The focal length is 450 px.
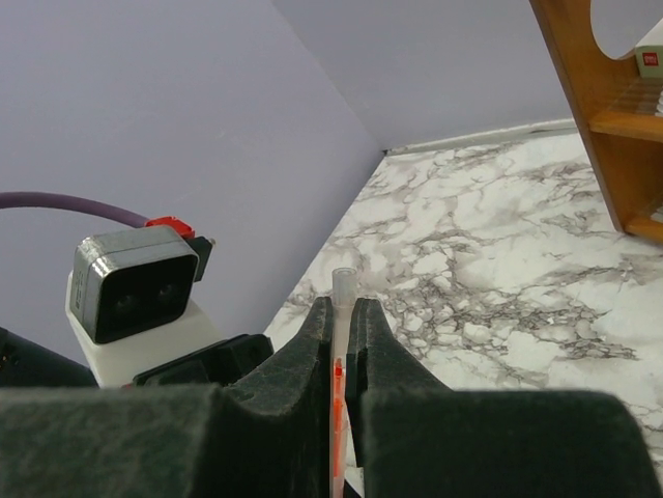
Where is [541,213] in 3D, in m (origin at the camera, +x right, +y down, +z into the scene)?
(0.270, -0.046, 0.555)

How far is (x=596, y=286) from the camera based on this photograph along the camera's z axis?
0.44 meters

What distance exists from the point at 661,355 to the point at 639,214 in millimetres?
157

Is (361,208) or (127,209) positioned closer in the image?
(127,209)

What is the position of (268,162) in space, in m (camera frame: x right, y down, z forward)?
(-0.109, -0.154, 0.814)

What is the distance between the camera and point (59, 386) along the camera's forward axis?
0.755ft

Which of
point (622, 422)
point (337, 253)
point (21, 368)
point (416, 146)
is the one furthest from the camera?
point (416, 146)

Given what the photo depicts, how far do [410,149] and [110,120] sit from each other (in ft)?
1.71

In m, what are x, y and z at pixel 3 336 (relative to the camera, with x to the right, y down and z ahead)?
(-0.155, 0.042, 0.226)

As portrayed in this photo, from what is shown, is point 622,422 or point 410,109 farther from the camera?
point 410,109

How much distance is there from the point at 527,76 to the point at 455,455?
72.3cm

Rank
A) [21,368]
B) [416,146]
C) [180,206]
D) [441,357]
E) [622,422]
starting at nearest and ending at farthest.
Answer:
1. [622,422]
2. [21,368]
3. [441,357]
4. [180,206]
5. [416,146]

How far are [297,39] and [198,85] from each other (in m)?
0.22

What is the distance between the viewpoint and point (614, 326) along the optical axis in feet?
1.33

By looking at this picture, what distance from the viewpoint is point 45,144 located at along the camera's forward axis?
61.7cm

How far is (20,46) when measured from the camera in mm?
597

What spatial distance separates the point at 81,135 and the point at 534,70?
2.103ft

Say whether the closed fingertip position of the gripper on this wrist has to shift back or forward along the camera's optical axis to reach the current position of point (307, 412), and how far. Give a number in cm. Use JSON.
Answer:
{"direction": "back", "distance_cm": 8.6}

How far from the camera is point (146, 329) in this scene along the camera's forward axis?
204mm

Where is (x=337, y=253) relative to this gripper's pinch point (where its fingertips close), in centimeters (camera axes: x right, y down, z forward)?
(0.6, -1.1, 64.2)

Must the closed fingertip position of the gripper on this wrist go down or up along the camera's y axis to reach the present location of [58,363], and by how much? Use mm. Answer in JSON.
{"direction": "down", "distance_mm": 38}

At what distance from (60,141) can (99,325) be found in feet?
1.79

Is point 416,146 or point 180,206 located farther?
point 416,146

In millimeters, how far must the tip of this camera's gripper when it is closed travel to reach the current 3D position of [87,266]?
105

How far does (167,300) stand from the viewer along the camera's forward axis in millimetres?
204

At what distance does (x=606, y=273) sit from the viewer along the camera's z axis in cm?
44.4

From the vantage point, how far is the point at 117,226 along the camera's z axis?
667mm
